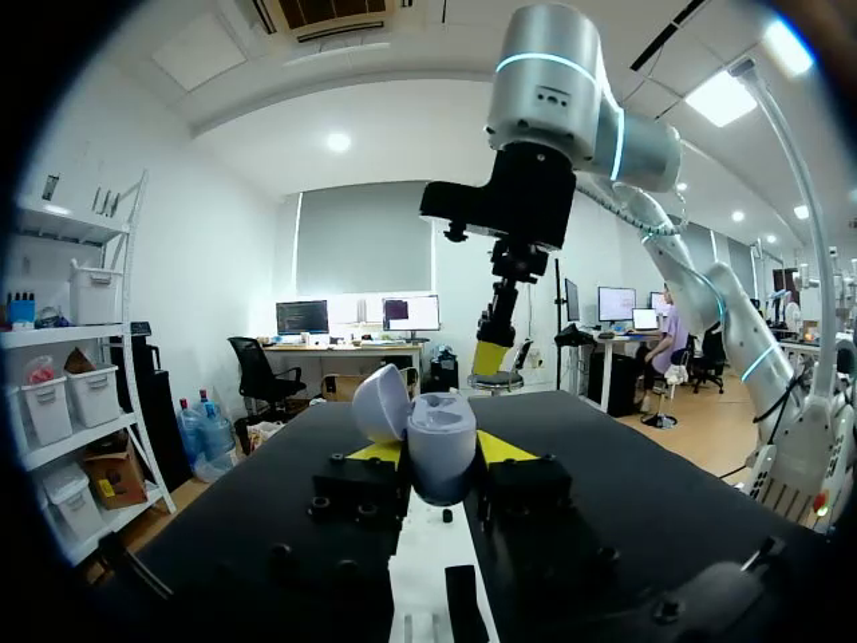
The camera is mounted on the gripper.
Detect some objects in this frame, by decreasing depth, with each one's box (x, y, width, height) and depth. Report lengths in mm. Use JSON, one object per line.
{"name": "gray window blind", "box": [297, 182, 134, 114], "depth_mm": 2863}
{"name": "computer monitor", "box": [383, 295, 56, 36], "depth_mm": 2748}
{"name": "computer monitor", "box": [276, 300, 53, 35], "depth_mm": 2611}
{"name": "computer monitor", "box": [599, 287, 37, 35], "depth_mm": 2533}
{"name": "computer monitor", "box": [632, 308, 27, 23], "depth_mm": 2398}
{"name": "computer monitor", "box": [565, 279, 15, 43], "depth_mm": 2302}
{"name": "black office chair", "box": [229, 338, 78, 77], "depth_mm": 1874}

